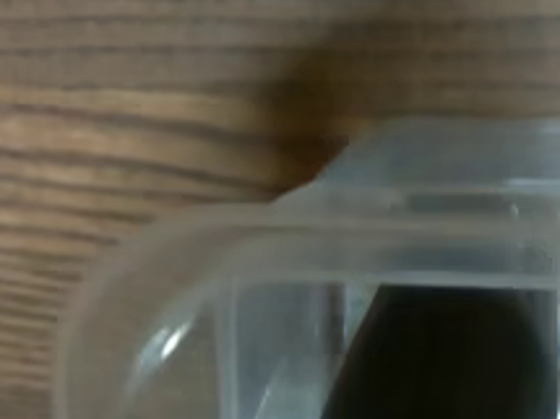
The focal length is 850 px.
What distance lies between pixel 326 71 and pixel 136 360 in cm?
8.1

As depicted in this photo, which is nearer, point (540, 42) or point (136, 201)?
point (540, 42)

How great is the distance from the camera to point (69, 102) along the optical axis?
0.189 meters

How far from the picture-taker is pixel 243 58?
177mm

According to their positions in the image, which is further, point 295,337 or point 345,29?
point 295,337

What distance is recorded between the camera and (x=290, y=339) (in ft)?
0.634

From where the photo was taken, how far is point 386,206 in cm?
17.8

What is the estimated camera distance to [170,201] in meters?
0.190

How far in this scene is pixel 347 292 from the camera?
18.6 centimetres

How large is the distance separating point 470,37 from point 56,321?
0.112 m

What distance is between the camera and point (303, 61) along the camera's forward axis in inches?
6.85

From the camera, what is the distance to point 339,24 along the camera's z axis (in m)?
0.170

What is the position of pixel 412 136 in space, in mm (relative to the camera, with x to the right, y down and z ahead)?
(27, -15, 173)

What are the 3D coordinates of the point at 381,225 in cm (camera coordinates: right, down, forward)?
(2.2, 0.3, 17.9)

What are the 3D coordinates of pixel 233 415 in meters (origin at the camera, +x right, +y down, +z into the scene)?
(-0.010, 0.048, 0.203)

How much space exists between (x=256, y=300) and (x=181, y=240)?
0.068 ft

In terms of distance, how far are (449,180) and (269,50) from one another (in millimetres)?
44

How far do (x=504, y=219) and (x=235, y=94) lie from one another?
6.1 cm

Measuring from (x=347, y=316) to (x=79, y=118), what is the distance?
0.069 metres

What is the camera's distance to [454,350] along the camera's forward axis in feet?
0.376
